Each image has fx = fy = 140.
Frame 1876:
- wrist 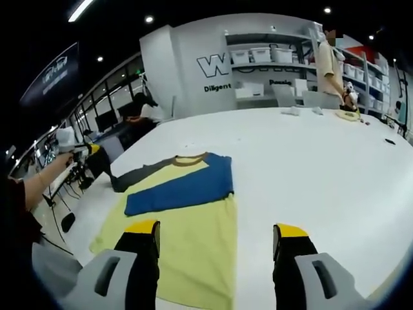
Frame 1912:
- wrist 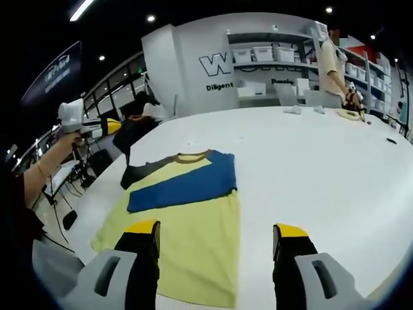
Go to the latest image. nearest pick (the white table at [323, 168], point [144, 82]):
the white table at [323, 168]
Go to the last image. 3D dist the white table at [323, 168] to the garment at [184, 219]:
38.2 centimetres
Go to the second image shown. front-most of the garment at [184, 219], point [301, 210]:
point [301, 210]
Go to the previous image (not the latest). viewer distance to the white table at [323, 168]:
30.0 centimetres
